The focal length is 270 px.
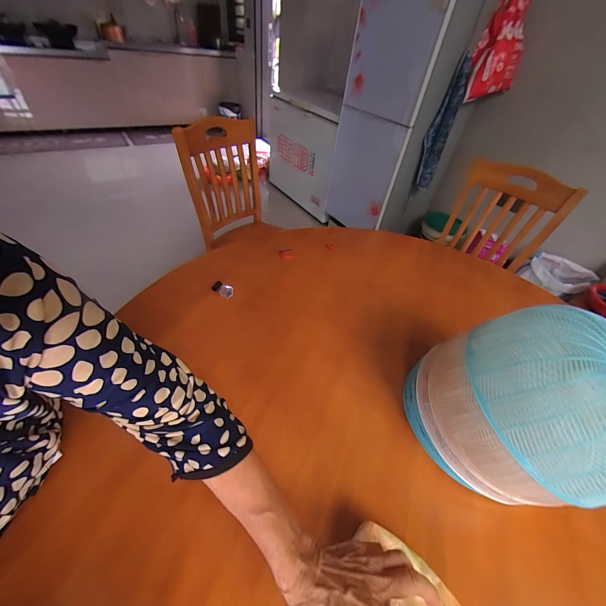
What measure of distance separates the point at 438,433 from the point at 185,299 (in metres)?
0.58

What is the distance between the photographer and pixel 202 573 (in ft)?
1.07

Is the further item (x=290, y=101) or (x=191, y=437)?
(x=290, y=101)

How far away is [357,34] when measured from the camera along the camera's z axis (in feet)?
5.72

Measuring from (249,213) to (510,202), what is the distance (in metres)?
1.26

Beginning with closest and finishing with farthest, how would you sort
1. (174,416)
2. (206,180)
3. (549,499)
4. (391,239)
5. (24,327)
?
(24,327) → (174,416) → (549,499) → (391,239) → (206,180)

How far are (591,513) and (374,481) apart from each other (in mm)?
323

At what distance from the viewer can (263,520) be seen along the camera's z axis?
26.9 cm

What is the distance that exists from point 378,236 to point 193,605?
903 millimetres

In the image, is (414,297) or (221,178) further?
(221,178)

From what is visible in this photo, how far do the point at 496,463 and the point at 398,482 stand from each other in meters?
0.14

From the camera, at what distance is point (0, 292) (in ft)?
0.52

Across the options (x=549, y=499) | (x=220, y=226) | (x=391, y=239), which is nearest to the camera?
(x=549, y=499)

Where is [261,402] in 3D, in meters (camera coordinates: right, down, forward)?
(-0.071, 0.172, 0.473)

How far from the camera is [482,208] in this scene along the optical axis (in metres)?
1.37

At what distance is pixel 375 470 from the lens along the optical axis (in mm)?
414

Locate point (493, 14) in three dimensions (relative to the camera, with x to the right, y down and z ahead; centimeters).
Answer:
(93.9, -142.7, 135.2)

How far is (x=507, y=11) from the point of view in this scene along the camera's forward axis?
1329mm

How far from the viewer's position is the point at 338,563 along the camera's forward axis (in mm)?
268

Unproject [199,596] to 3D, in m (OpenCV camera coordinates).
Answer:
(-0.118, 0.335, 0.313)

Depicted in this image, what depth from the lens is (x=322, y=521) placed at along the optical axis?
364 mm

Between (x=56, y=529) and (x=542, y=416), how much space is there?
0.59 metres

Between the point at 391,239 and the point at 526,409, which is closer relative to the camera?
the point at 526,409
